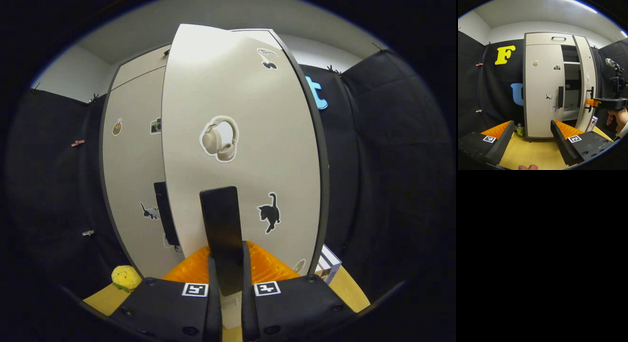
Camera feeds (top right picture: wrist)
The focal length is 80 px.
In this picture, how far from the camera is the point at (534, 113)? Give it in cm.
Roughly 48.6 centimetres from the viewpoint.

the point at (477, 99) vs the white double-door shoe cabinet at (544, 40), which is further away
The point at (477, 99) is farther.

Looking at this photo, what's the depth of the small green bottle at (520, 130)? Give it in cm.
It's about 59.6 centimetres away.

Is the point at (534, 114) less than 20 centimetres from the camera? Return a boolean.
False

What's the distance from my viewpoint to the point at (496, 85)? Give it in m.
Looks like 0.819 metres.

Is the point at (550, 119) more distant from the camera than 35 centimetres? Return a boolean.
True

